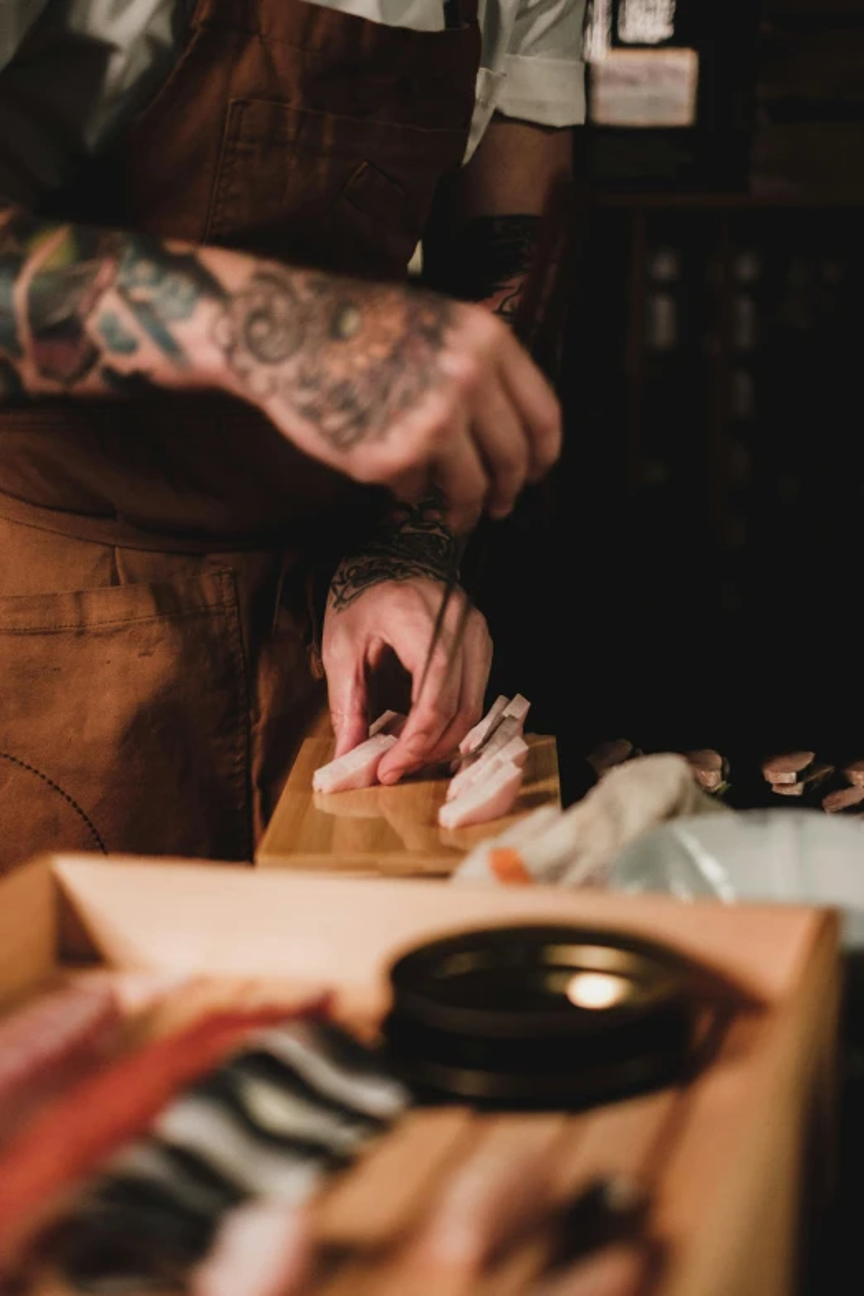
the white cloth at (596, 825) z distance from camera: 948 millimeters
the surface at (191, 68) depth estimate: 1293 millimeters
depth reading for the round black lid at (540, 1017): 746 millimeters
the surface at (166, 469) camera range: 1356 millimeters
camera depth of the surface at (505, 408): 992 millimeters
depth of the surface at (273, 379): 1055 millimeters
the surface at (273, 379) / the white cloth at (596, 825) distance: 285 millimeters
